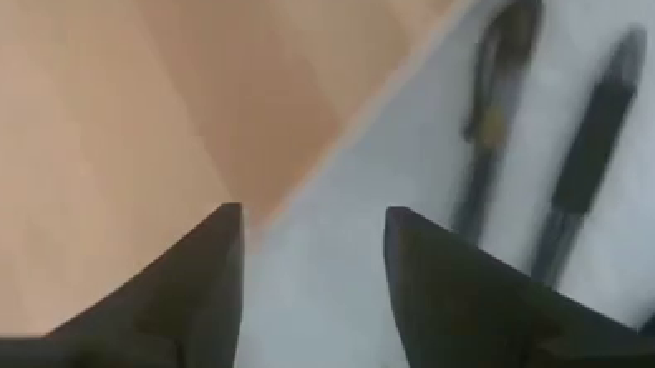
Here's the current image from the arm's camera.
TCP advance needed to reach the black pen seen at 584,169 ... 48 millimeters
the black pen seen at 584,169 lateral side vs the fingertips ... Right
